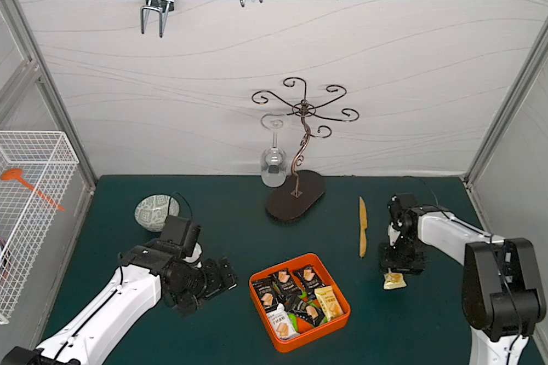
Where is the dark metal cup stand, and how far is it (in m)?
(300, 189), 1.166 m
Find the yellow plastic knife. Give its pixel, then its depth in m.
(363, 215), 1.144 m
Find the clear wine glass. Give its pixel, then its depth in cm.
(272, 165), 99.4 cm
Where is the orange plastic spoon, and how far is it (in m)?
(11, 175), 0.792 m
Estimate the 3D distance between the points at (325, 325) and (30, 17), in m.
0.949
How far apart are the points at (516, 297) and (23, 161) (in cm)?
91.8
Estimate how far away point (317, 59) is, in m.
0.981
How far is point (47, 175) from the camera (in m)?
0.717
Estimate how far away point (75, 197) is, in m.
1.219
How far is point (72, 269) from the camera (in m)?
1.047
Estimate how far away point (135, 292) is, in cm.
54.8
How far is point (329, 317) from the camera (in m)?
0.918
